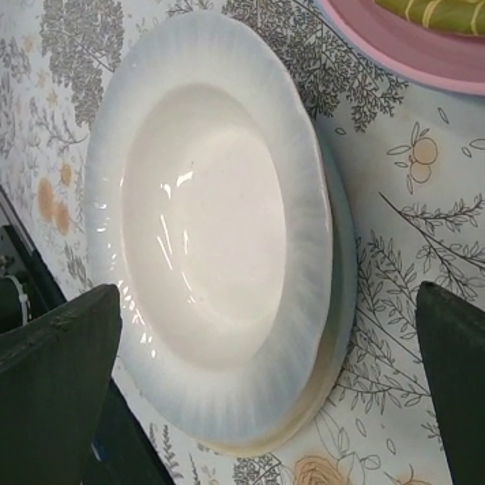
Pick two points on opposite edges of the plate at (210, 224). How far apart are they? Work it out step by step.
Physical span ≈ 17.5 cm
Opposite edges: (209, 12), (209, 440)
Span in the image = 440 - 12 = 428 px
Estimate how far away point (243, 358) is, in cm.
22.8
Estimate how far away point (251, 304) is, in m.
0.25
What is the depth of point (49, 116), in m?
0.46
